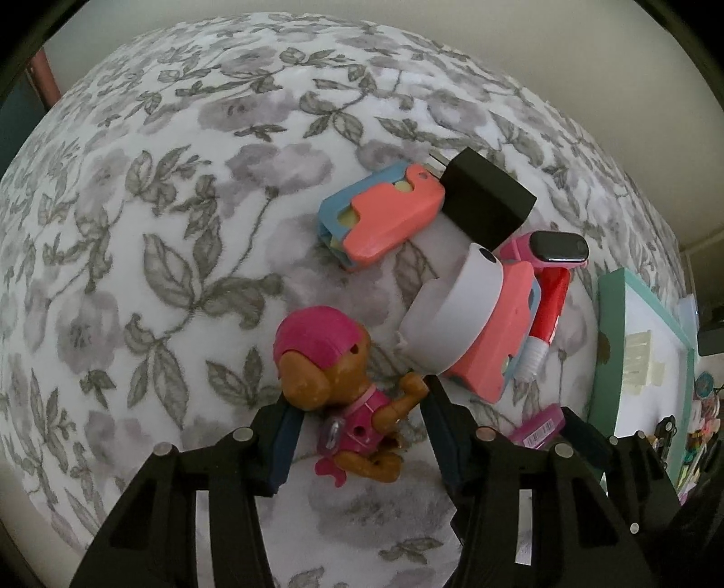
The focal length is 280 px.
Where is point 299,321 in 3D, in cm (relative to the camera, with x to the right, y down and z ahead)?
(-2.2, 0.4, 9.7)

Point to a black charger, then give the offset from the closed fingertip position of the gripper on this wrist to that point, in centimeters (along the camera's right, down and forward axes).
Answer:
(486, 204), offset (6.6, -9.1, -0.3)

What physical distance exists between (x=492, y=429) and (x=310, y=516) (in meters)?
0.098

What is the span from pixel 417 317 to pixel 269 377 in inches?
2.86

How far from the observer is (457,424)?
0.083m

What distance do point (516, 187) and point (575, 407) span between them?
0.152m

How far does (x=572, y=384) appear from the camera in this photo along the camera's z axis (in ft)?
0.480

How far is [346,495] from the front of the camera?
0.376ft

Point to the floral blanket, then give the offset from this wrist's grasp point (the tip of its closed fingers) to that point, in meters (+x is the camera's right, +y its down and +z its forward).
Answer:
(158, 249), offset (-0.116, -0.070, -0.005)

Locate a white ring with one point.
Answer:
(452, 317)

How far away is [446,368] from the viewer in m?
0.107

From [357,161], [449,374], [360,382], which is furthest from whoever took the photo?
[357,161]

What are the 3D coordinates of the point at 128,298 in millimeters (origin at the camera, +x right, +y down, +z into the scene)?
(-132, -7, 117)

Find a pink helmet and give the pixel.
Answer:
(319, 334)

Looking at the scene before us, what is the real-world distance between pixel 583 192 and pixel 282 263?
274 millimetres

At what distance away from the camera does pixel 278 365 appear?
3.78 inches

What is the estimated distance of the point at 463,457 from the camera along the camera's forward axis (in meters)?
0.069

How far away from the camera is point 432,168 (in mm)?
142

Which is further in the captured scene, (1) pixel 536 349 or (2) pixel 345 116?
(2) pixel 345 116

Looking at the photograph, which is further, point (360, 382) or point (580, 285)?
point (580, 285)

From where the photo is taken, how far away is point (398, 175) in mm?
136
